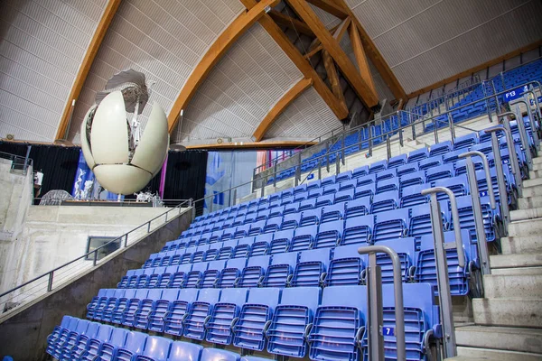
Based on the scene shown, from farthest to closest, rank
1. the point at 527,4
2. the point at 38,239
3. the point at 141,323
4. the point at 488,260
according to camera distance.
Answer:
the point at 527,4
the point at 38,239
the point at 141,323
the point at 488,260

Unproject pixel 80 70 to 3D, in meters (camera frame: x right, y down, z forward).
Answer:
(-8.71, -5.03, 17.00)

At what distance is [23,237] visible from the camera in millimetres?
10789

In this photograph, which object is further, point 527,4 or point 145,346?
point 527,4

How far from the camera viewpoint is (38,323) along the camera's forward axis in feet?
21.6

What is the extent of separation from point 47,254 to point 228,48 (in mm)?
11772

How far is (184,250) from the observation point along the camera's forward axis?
751 centimetres

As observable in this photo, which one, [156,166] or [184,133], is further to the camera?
[184,133]

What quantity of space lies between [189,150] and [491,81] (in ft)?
46.0

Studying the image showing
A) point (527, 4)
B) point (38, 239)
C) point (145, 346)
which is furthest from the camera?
point (527, 4)

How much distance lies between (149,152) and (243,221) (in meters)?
4.28

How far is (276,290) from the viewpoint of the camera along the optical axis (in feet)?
11.8

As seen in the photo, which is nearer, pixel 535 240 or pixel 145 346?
pixel 535 240

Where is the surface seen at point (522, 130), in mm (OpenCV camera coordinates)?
(2932, -584, 4324)

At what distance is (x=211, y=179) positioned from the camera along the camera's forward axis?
771 inches

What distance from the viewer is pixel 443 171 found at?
5281 millimetres

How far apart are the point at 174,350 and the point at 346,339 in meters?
1.52

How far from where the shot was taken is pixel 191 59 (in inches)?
711

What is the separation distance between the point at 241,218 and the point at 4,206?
8414 mm

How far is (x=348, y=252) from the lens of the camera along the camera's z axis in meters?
3.97

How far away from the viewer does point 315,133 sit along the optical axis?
67.9 ft

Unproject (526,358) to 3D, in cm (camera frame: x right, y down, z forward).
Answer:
(130, 91, 190)

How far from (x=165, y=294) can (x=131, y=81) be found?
351 inches
